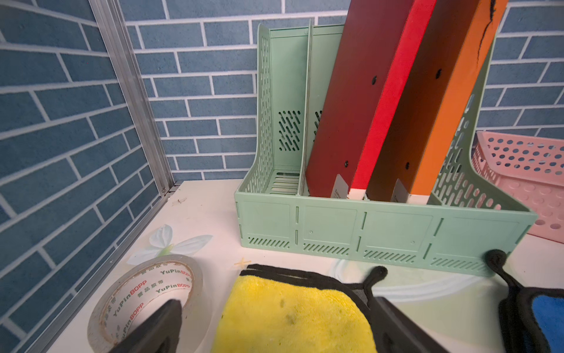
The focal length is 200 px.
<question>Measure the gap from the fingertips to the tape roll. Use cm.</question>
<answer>19.6</answer>
